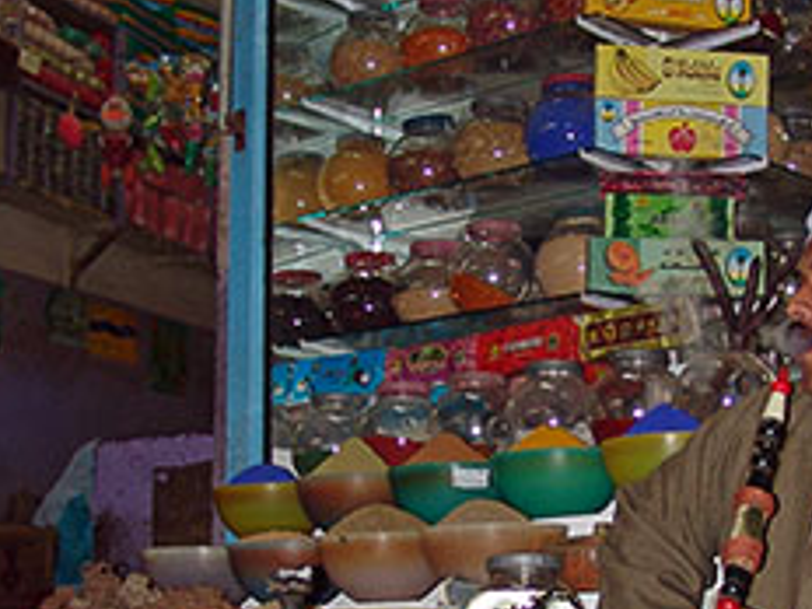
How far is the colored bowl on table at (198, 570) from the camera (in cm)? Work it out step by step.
Endpoints: (146, 575), (235, 575)
True span ~ 19.5 cm
Span in pixels = 235 - 146 = 89 px
Focal length ~ 1570 px
Depth = focal length * true span / span in pixels = 1570 * 19.5 / 89 = 344.0 cm
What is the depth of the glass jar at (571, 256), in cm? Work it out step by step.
Endpoints: (575, 215), (552, 298)
True span ~ 21.5 cm
Span in pixels = sqrt((575 - 552)**2 + (298 - 215)**2) = 86 px
Depth = focal length * true span / span in pixels = 1570 * 21.5 / 86 = 392.5 cm
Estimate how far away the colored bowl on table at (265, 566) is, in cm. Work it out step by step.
Endpoints: (228, 558), (318, 558)
True span ~ 18.5 cm
Span in pixels = 318 - 228 = 90 px
Depth = focal length * true span / span in pixels = 1570 * 18.5 / 90 = 322.7 cm
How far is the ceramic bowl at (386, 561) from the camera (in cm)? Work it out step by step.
Endpoints: (322, 567), (434, 565)
True span ~ 21.9 cm
Span in pixels = sqrt((434 - 322)**2 + (567 - 565)**2) = 112 px
Depth = focal length * true span / span in pixels = 1570 * 21.9 / 112 = 307.0 cm
